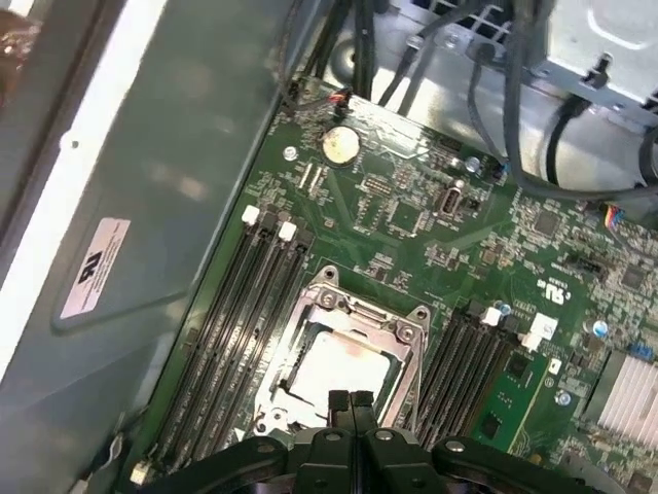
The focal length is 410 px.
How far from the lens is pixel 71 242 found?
0.099 m

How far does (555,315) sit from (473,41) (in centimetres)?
16.3

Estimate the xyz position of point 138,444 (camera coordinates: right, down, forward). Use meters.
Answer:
(-0.104, 0.106, 0.223)

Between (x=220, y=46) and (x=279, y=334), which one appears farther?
(x=279, y=334)

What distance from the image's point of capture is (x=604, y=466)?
228mm

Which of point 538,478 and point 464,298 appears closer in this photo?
point 538,478

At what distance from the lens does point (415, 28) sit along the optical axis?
239 millimetres

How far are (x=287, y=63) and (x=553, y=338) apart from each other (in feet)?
0.682

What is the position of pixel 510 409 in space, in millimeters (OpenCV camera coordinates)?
(91, 78, 201)

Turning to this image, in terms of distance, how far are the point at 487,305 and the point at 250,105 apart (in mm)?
162

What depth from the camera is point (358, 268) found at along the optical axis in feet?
0.739

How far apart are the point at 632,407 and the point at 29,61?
28.9 centimetres

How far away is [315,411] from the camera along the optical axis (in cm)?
21.9

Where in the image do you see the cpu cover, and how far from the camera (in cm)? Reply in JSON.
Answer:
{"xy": [319, 313], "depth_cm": 21.9}

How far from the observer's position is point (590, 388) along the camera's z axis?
22.8 centimetres

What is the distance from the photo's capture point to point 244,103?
17.5cm

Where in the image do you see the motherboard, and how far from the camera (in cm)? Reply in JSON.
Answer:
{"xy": [412, 220], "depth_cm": 22.5}

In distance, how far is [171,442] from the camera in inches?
8.75

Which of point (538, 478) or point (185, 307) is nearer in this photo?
point (538, 478)
